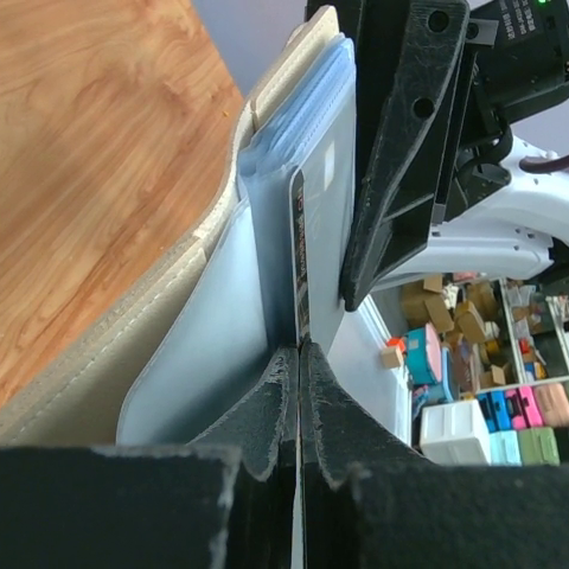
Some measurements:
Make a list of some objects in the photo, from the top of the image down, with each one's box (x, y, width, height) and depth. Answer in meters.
cardboard box: [401, 281, 32, 49]; 4.296 m
cardboard box: [424, 294, 31, 39]; 4.147 m
cardboard box: [455, 301, 32, 43]; 4.145 m
cardboard box: [381, 346, 23, 23]; 0.926 m
cardboard box: [480, 365, 27, 24]; 4.291 m
pink suitcase: [505, 386, 38, 44]; 3.996 m
white storage box: [420, 399, 71, 67]; 3.684 m

